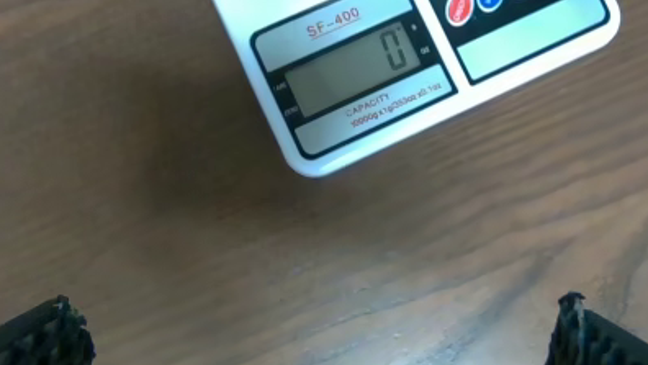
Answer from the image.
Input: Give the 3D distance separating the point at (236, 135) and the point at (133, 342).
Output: It's about 3.6 in.
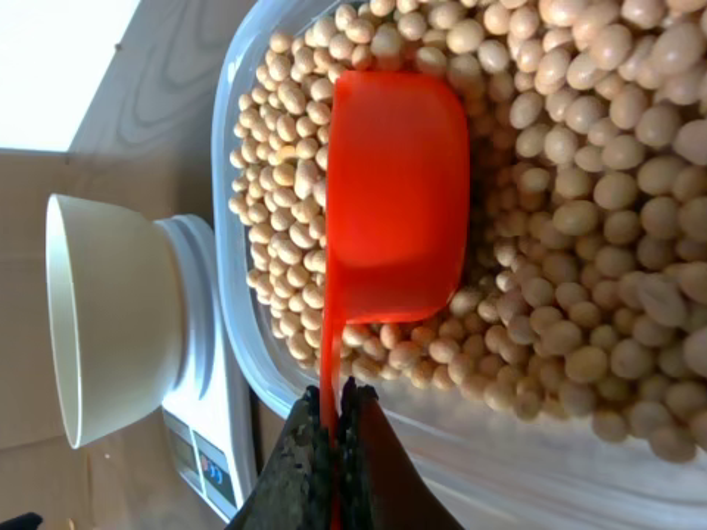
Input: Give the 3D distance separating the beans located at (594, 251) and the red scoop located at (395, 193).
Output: It's about 1.5 in.
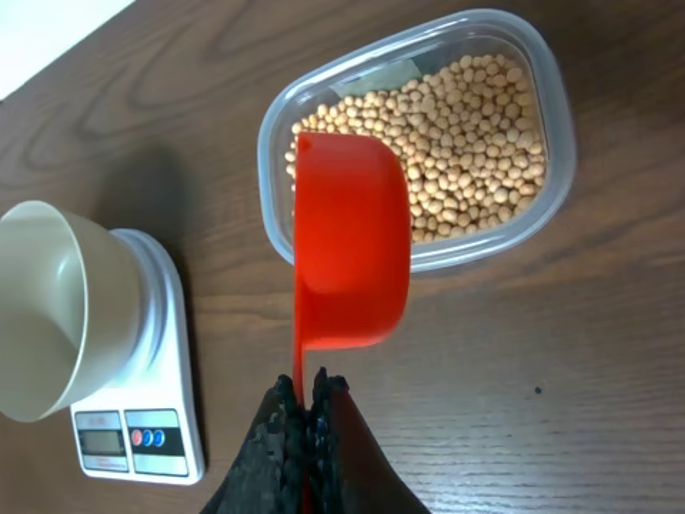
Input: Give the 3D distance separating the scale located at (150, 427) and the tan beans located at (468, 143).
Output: It's about 12.9 in.
